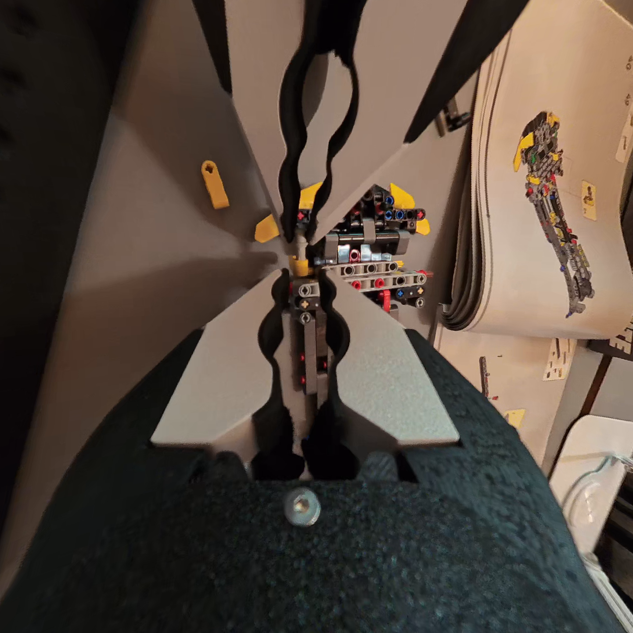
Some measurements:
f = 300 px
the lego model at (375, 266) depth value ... 18.2 centimeters.
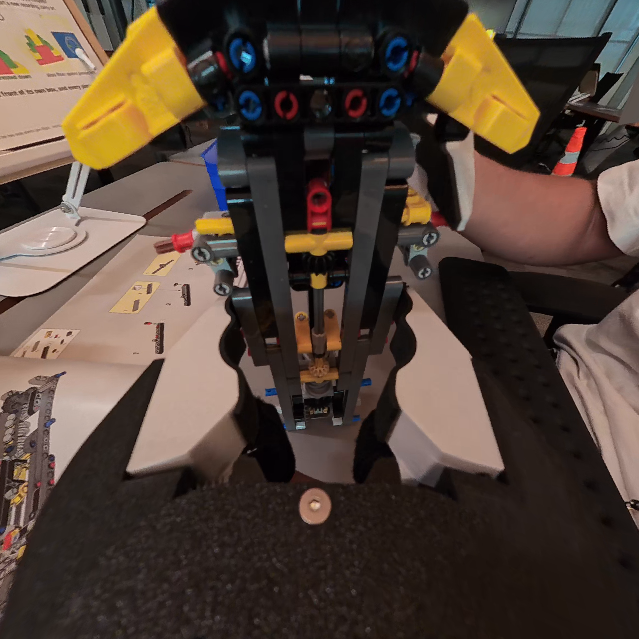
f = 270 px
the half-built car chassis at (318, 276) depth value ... 10.1 centimeters.
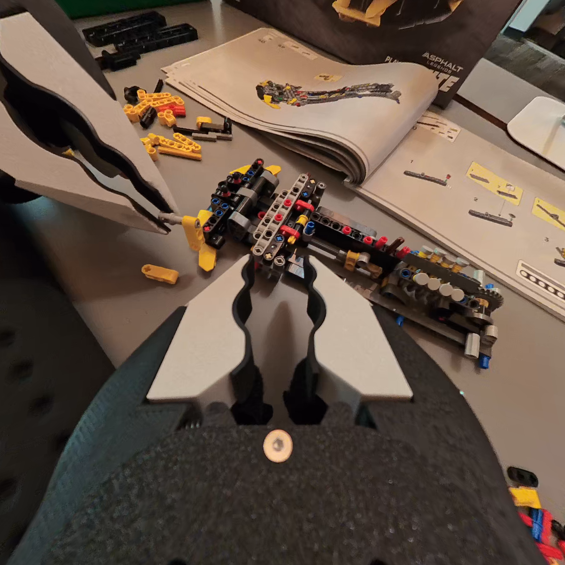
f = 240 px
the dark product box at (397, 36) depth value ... 29.2 centimeters.
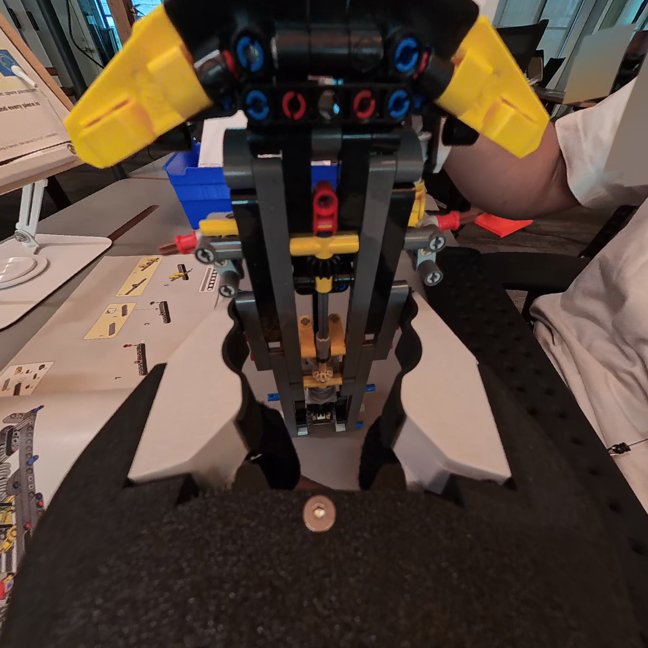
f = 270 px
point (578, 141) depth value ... 31.2 centimeters.
